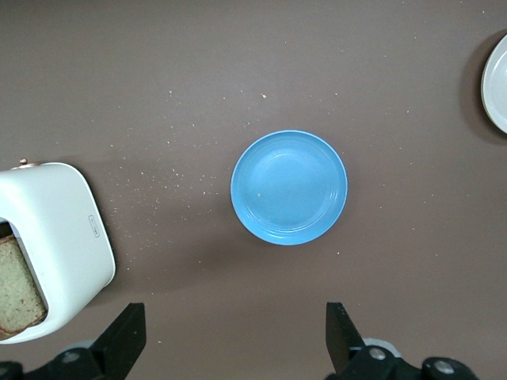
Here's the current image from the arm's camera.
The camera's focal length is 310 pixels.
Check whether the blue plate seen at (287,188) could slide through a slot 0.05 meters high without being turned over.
yes
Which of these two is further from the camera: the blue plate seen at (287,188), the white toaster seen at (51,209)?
the blue plate
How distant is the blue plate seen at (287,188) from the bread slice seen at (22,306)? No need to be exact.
0.40 meters
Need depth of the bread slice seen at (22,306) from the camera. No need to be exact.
0.36 meters
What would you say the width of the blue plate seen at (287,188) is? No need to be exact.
0.20 meters
